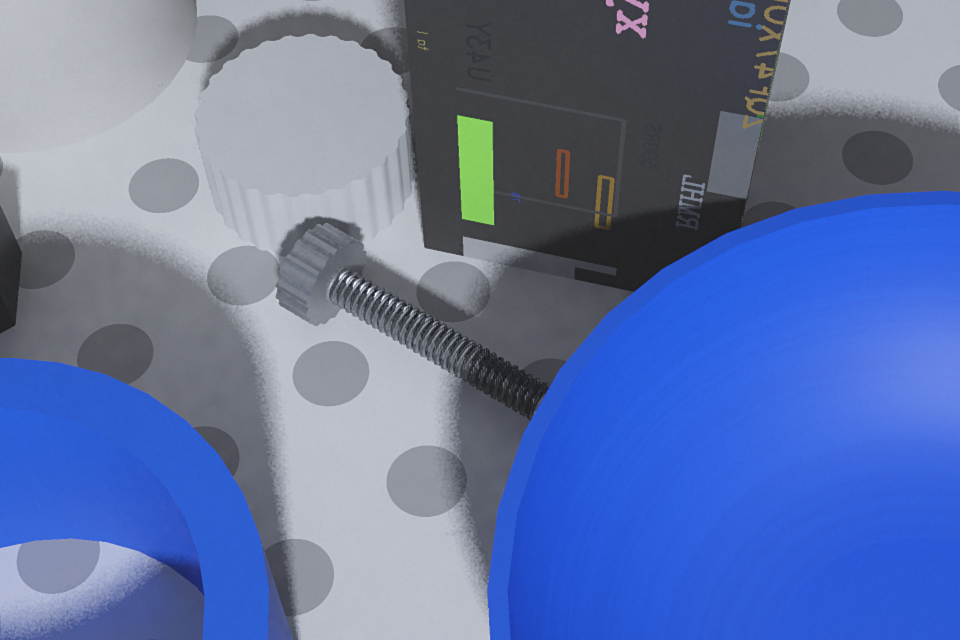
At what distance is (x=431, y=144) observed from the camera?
284 mm

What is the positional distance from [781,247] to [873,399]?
3.7 cm

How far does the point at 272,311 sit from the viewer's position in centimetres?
30.6

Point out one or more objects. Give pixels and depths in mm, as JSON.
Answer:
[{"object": "cap", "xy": [306, 141], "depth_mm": 304}]

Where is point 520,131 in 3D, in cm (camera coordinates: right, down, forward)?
(0.7, -3.5, 27.4)

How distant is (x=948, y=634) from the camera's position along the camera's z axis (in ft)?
0.855

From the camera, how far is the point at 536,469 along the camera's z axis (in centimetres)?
23.6

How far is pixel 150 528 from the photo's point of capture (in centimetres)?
26.2

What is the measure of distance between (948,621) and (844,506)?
0.088ft

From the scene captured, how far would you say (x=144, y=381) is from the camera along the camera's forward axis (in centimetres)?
29.7

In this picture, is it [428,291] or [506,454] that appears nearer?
[506,454]

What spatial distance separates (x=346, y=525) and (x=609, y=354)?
2.52 inches

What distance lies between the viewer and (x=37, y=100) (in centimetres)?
31.8

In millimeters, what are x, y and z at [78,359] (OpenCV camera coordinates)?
(-81, 8, 300)

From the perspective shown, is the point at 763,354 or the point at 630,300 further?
the point at 763,354

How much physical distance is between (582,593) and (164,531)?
72mm

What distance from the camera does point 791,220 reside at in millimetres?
259

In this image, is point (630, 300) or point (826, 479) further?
point (826, 479)
